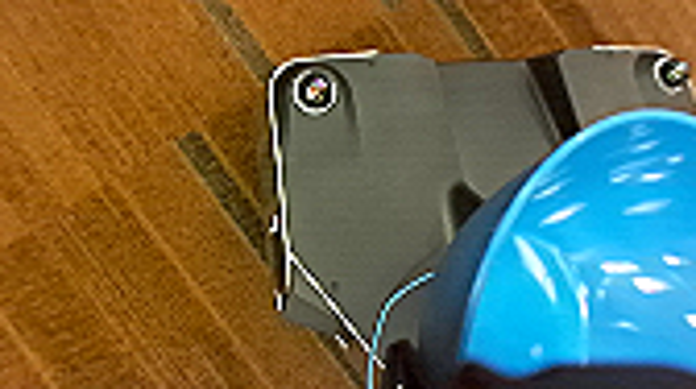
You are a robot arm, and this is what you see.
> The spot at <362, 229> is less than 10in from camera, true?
no
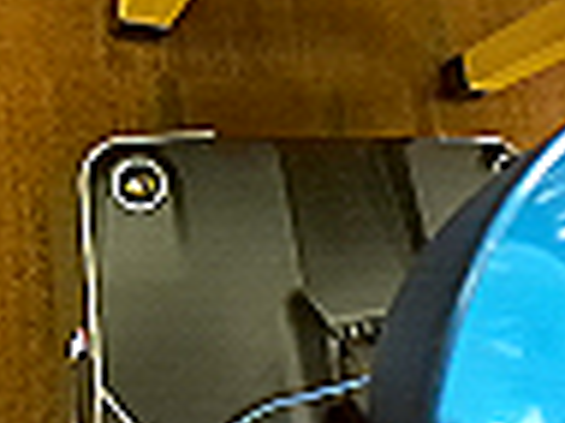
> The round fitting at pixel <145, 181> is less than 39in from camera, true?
yes
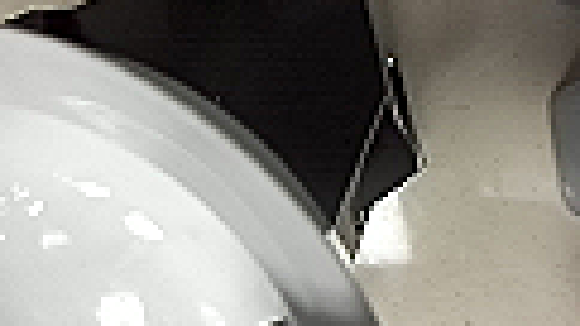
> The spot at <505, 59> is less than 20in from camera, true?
no
